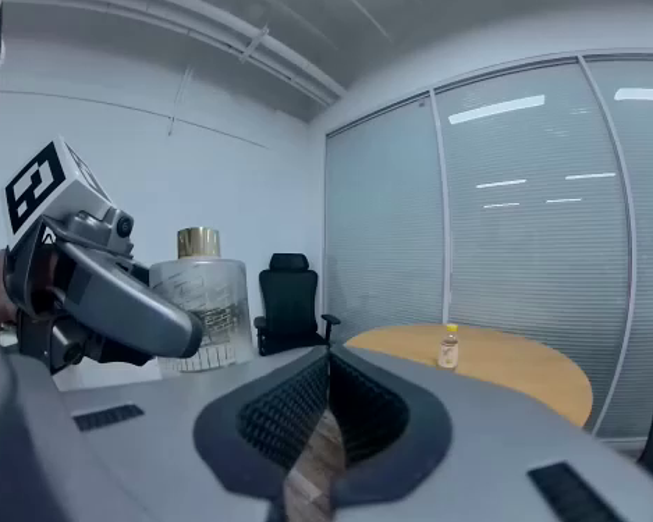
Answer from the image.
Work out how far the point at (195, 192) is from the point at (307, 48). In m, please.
about 2.12 m
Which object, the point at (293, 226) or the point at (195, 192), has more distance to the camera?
the point at (293, 226)
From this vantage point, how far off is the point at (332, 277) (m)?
about 1.92 m
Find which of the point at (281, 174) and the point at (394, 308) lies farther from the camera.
the point at (281, 174)
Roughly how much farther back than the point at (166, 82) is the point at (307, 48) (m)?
about 0.64 m
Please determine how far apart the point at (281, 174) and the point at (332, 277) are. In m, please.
about 1.11 m
